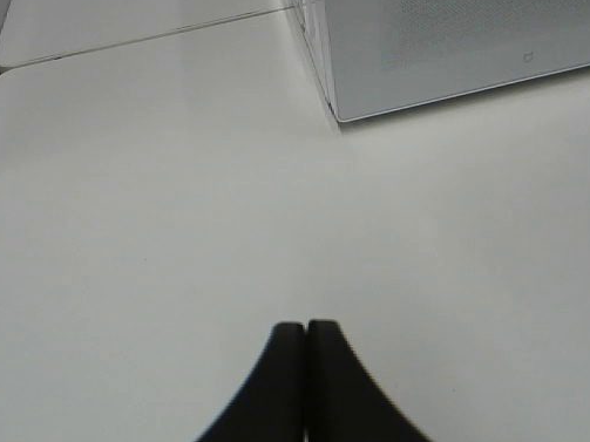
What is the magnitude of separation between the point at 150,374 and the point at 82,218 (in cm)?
18.1

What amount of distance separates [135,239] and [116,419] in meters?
0.156

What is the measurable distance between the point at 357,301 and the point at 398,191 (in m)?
0.111

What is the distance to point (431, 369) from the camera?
379 millimetres

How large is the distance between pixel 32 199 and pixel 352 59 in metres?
0.325

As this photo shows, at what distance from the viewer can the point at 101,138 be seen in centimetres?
59.4

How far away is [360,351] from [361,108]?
23.0 centimetres

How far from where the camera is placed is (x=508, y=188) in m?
0.464

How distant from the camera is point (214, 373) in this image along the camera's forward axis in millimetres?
404

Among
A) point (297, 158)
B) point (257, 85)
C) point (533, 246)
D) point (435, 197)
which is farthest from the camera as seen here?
point (257, 85)

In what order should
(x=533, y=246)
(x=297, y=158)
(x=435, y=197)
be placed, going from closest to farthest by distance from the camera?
(x=533, y=246) < (x=435, y=197) < (x=297, y=158)

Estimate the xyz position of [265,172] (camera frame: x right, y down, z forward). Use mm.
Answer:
(-26, -44, 522)

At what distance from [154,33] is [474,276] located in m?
0.496

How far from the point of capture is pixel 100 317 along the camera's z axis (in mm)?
452

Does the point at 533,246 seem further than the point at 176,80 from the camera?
No

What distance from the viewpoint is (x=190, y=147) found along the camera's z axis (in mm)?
563

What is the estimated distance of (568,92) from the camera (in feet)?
1.709

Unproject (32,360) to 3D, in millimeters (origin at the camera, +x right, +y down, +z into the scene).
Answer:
(-195, 103, 438)

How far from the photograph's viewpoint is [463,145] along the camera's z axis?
1.643 ft

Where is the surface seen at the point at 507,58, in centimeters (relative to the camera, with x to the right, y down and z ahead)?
(18.5, -14.2, 50.2)

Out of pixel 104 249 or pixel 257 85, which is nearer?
pixel 104 249

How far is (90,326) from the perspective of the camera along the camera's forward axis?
1.469 feet

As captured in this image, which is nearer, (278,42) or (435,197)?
(435,197)
